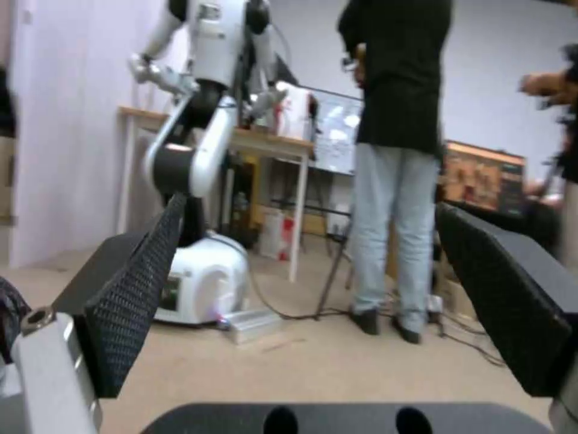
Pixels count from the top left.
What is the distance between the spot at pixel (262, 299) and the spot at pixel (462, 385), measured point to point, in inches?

35.6

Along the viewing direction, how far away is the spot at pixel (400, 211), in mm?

1358

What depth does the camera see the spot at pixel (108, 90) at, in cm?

175.4

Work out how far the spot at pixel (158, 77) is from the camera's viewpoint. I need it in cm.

129.3

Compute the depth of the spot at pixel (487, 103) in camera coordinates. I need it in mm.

3834

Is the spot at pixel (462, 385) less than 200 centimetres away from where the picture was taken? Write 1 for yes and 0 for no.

1

